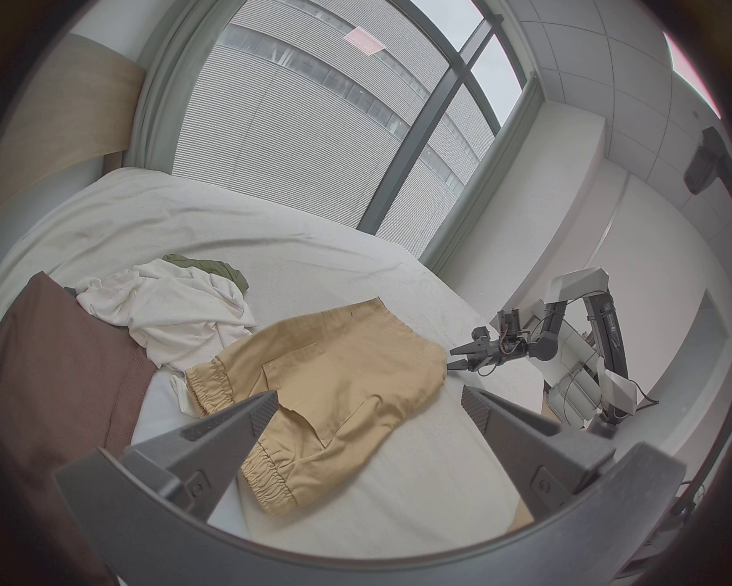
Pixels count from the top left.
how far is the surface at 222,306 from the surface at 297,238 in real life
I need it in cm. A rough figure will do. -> 48 cm
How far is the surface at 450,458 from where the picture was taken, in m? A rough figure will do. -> 0.25 m
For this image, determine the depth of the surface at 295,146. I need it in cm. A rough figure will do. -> 94 cm
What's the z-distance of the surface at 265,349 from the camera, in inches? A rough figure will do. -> 8 in
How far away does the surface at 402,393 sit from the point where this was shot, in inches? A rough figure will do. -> 12 in
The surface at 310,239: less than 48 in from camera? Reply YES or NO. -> YES
